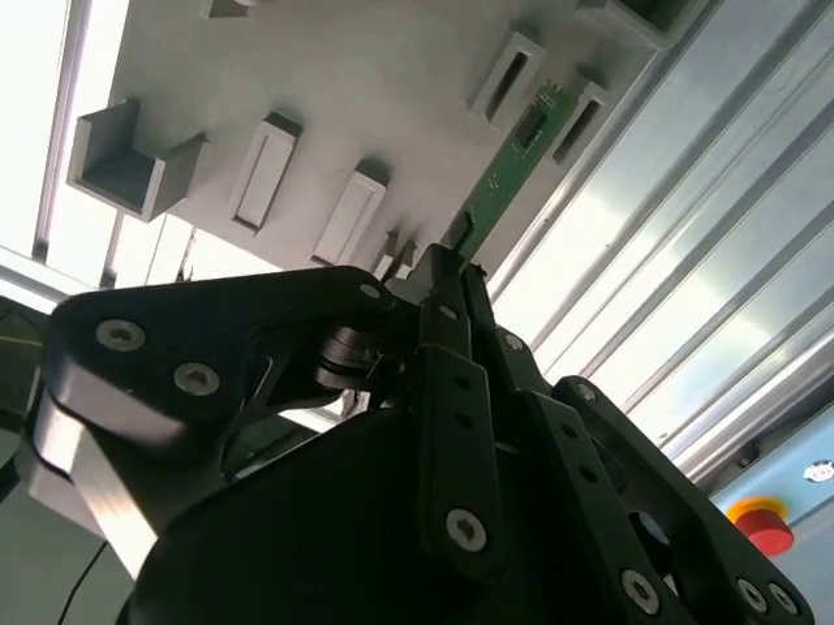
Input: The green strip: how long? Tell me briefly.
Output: Somewhere around 5.7 centimeters.
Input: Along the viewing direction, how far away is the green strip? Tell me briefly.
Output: 15.5 centimeters from the camera.
